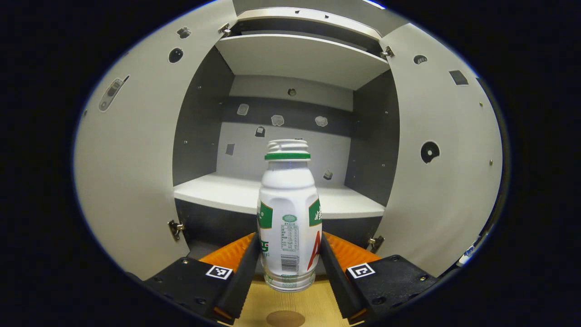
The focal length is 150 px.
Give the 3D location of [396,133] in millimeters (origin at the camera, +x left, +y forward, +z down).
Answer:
(-249, 268, -86)

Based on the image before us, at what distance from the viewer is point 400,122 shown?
0.244m

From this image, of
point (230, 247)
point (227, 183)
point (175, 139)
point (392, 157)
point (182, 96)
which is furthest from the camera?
point (227, 183)

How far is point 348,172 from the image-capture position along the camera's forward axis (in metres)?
0.516

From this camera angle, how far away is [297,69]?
1.329 ft

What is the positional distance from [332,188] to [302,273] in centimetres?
38.4

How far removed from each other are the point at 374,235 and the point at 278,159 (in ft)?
1.093

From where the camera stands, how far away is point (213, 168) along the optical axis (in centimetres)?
46.9

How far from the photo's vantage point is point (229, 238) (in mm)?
354

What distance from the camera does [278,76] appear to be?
0.469 metres

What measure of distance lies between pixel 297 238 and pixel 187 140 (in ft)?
1.113

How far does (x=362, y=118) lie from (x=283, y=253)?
1.642 feet

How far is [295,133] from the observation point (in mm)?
501

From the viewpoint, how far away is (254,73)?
0.455 metres

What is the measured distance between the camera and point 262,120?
0.486m

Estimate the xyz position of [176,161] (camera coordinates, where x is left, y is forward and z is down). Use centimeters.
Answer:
(24.9, 24.5, -1.2)

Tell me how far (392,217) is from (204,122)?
548 mm

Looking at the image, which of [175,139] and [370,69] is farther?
[370,69]

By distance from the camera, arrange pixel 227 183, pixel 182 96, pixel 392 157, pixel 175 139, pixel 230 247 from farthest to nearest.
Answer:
pixel 227 183 > pixel 392 157 > pixel 175 139 > pixel 182 96 > pixel 230 247

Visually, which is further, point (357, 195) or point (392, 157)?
point (357, 195)

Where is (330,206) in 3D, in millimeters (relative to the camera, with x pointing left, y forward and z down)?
(-83, 280, 95)

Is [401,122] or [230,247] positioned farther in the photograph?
[401,122]

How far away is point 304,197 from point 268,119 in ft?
1.477
